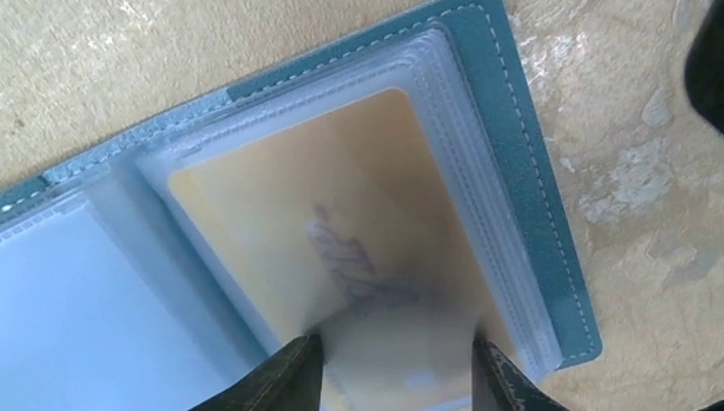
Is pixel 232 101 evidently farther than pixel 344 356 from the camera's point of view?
No

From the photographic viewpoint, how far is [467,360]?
0.513 feet

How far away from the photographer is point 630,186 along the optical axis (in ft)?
0.457

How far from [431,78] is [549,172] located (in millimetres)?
38

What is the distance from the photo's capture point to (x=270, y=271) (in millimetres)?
142

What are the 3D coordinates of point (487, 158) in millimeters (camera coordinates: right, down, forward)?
(28, -10, 132)

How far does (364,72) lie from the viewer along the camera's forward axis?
122 mm

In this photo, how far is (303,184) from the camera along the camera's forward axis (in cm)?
13.1

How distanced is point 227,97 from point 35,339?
0.074 m

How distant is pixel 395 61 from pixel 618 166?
60 mm

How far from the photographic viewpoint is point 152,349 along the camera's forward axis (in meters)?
0.145

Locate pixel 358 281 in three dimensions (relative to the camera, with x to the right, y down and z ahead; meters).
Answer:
(0.000, 0.018, 0.143)

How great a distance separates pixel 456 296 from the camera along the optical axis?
146mm

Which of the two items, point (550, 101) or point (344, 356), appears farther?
point (344, 356)

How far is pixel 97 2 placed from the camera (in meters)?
0.124

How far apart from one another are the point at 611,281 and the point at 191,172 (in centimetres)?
10.8

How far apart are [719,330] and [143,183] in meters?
0.157

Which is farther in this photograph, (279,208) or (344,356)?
(344,356)

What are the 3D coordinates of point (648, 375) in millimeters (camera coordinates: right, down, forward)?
(86, 51, 167)

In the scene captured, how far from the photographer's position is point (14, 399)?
0.500 feet

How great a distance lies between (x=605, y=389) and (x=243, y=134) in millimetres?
127
